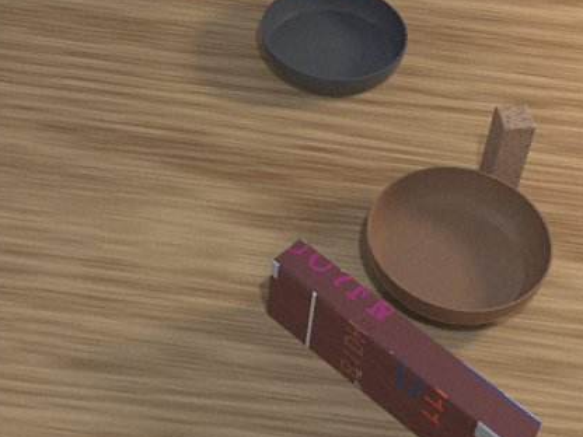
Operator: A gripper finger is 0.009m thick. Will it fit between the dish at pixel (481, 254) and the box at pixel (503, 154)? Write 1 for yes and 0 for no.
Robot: 0
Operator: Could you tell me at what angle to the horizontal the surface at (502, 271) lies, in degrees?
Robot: around 0 degrees
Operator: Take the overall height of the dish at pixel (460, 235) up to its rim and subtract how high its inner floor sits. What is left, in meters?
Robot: around 0.022m
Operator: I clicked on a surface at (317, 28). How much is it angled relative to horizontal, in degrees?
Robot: around 0 degrees
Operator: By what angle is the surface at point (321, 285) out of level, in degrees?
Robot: around 0 degrees
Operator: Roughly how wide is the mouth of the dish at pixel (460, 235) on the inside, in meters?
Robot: around 0.090m
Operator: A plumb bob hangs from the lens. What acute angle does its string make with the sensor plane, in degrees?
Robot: around 49 degrees
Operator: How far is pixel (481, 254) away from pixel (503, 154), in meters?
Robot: around 0.053m
